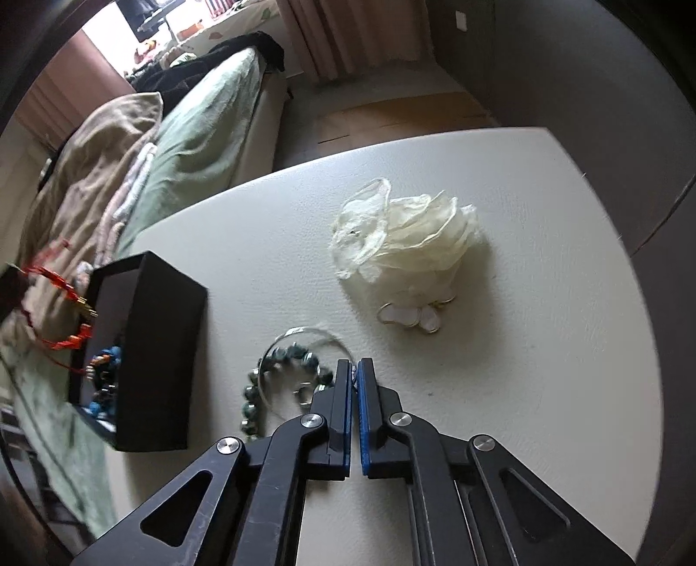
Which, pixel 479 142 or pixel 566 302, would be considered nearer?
pixel 566 302

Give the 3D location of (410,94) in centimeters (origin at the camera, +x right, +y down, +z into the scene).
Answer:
(26.1, -90.4, 90.7)

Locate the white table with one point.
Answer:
(544, 348)

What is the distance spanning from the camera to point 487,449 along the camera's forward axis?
6.2cm

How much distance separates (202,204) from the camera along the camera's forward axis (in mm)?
213

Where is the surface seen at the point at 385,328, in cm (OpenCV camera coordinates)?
(1.7, 1.4, 13.2)

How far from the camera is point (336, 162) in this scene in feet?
0.61

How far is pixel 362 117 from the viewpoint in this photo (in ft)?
2.97

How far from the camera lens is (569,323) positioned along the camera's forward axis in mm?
104

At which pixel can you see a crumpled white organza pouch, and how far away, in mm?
(405, 244), 114 mm

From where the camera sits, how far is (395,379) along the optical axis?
4.81 inches

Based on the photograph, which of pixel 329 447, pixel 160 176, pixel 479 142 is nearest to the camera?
pixel 329 447

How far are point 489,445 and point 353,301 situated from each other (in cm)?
9.7

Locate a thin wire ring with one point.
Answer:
[305, 333]

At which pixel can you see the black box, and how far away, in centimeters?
(161, 348), 12.7 centimeters

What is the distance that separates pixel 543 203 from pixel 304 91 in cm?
151.9

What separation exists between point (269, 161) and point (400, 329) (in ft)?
2.58

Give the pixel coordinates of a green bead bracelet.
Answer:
(287,353)

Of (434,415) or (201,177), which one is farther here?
(201,177)

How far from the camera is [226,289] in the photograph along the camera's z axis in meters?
0.17

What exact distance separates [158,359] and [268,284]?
8.3 cm

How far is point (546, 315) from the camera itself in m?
0.11
